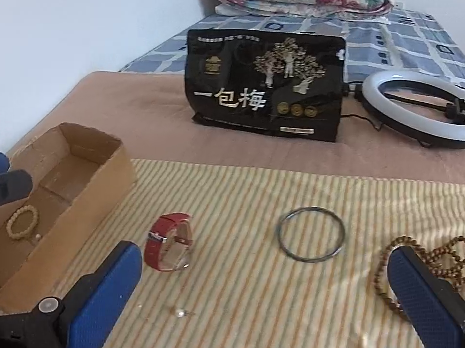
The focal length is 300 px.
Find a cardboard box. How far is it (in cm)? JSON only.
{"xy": [85, 207], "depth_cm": 28.6}
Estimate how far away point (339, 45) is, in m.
0.35
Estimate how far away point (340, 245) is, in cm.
28.4
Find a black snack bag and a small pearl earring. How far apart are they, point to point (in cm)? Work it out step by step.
Black snack bag: pixel (264, 85), depth ≈ 41.0 cm
Small pearl earring: pixel (181, 313), depth ≈ 23.4 cm
Offset across the image ≈ 25.4 cm
Depth offset = 41.0 − 23.4 = 17.6 cm
Straight-line distance = √(offset across the image² + depth offset²) = √(25.4² + 17.6²) = 30.9 cm
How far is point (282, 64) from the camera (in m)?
0.39
